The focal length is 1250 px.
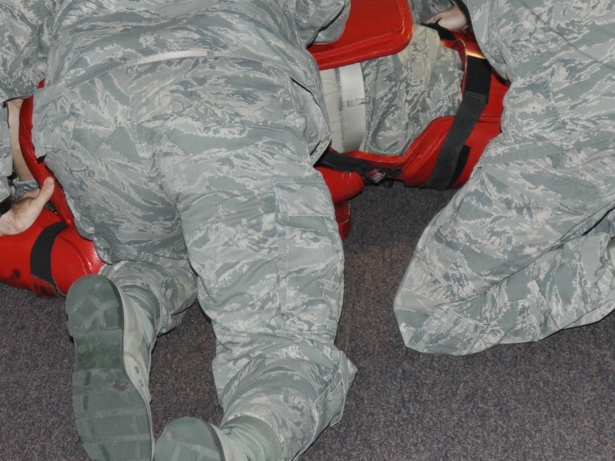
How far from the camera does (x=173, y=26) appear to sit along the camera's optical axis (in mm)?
1911

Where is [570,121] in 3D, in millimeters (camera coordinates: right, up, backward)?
(418, 173, -1972)

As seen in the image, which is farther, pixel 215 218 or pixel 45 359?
pixel 45 359

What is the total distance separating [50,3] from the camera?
84.1 inches

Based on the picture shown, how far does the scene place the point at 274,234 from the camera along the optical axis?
1.84 meters

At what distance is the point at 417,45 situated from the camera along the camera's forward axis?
8.20 feet

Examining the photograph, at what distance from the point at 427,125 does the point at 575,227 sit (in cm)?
56

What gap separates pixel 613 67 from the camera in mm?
1945

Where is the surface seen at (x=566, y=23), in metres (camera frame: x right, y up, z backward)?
(0.41, 0.33, -1.96)

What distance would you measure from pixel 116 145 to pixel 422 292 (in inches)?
22.6

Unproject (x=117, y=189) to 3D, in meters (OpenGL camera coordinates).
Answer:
(-0.29, 0.06, -1.95)

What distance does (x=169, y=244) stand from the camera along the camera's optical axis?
7.11ft

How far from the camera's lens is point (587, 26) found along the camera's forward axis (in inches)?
76.6

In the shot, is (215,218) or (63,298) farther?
(63,298)

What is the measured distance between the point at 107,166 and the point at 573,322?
31.5 inches

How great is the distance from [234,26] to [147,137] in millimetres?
219

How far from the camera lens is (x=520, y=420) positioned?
197cm

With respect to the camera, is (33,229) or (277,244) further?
(33,229)

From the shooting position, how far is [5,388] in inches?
85.6

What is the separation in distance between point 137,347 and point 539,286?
0.67 m

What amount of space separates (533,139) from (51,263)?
2.91 feet
